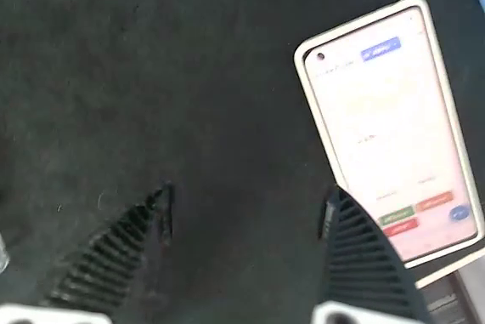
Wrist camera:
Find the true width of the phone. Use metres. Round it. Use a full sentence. To fit around the phone, the fingers should spread 0.07 metres.
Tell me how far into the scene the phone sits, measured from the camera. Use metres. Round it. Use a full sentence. Measured from the camera, the phone is 0.21 metres away.
